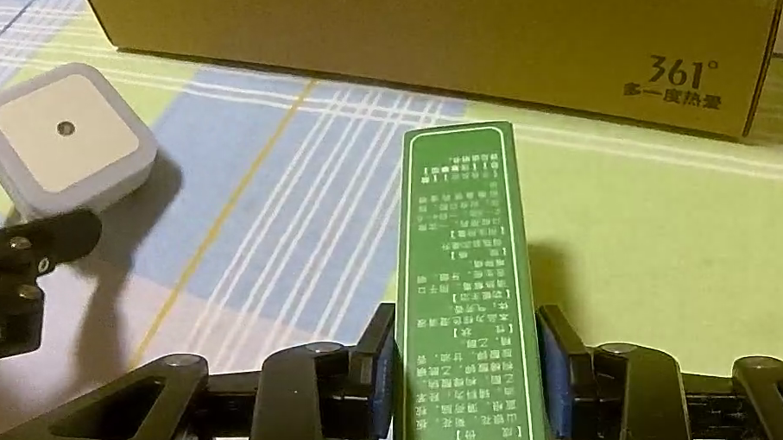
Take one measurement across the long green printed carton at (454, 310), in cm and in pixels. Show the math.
True size ≈ 2.7 cm
Endpoints: (395, 310), (534, 310)
Size in pixels = 534 − 395 = 139 px
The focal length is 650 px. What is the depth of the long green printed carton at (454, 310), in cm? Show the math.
Distance from the camera = focal length × true size / size in pixels = 650 × 2.7 / 139 = 12.6 cm
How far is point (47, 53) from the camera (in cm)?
34.4
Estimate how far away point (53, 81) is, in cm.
22.7
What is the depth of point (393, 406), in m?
0.107
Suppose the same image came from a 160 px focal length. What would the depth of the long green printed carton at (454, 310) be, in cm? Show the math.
Distance from the camera = focal length × true size / size in pixels = 160 × 2.7 / 139 = 3.1 cm
